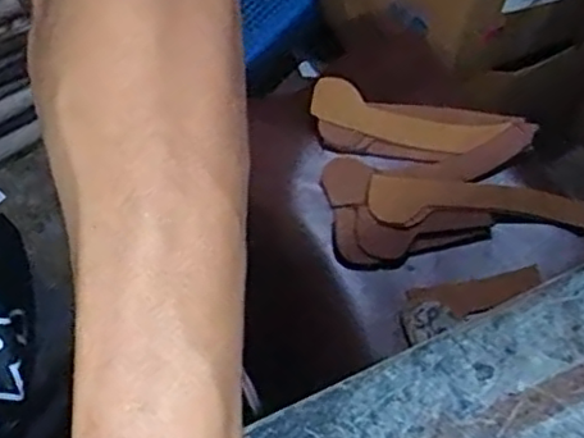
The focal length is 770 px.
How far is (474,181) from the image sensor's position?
785 mm

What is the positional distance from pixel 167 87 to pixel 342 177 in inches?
21.78

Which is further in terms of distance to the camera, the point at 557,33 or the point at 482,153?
the point at 557,33

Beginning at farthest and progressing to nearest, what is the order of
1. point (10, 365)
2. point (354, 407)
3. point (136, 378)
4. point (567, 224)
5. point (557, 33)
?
point (557, 33) > point (567, 224) > point (10, 365) > point (354, 407) > point (136, 378)

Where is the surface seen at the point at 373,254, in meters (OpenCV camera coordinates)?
(0.078, 0.034, 0.739)

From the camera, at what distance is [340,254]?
28.95 inches

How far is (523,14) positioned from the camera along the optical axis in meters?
1.238

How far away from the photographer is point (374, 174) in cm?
76.2

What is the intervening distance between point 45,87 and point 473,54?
1135 millimetres

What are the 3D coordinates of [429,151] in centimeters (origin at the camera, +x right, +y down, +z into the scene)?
(14.2, -6.9, 79.6)

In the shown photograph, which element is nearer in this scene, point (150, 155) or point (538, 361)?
point (150, 155)

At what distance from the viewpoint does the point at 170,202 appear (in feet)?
0.770

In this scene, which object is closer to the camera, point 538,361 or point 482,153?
point 538,361

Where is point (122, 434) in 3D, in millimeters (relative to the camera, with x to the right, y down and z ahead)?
(-51, 65, 230)

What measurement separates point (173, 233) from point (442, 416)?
8.40 inches

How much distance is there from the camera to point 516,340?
40.7 cm

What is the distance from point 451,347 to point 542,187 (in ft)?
1.384

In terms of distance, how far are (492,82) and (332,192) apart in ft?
2.317

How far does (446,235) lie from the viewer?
29.36 inches

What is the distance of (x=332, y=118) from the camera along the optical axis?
0.801 m

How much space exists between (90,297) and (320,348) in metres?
0.502

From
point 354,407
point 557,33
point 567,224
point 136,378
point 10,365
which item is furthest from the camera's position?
point 557,33

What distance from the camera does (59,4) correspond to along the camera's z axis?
23.8cm
